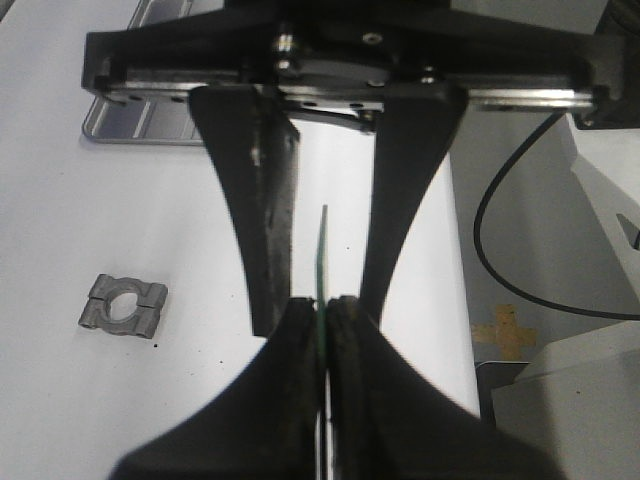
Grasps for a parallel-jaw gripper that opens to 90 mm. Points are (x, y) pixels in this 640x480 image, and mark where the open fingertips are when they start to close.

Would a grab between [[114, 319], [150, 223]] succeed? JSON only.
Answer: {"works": false, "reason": "finger_hits_object"}

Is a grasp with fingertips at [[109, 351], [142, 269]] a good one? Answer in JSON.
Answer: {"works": true}

